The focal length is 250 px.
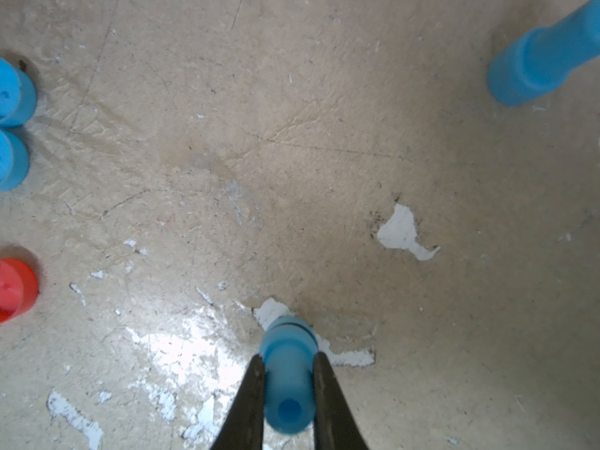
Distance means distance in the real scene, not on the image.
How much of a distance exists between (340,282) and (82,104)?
142 millimetres

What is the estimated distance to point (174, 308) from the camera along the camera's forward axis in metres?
0.12

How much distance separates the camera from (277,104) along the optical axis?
118 millimetres

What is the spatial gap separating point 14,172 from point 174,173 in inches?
2.59

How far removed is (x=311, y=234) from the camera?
12.2cm

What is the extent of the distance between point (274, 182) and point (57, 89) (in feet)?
0.34

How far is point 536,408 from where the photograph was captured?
5.39 inches

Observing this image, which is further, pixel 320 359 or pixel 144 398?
pixel 144 398

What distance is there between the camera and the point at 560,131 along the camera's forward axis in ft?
0.44

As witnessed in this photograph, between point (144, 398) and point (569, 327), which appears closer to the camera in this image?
point (144, 398)

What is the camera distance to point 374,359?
0.13 m

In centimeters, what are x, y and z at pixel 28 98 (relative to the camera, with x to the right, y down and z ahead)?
(-11.8, -5.1, 10.2)

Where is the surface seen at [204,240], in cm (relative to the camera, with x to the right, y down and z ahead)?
(-4.5, 0.7, 11.6)

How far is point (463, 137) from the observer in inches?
5.04

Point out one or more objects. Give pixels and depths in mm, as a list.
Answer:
- blue stamp (289, 390): 80 mm

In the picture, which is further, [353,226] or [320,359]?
[353,226]

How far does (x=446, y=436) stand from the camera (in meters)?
0.13

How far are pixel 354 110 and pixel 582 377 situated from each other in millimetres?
172
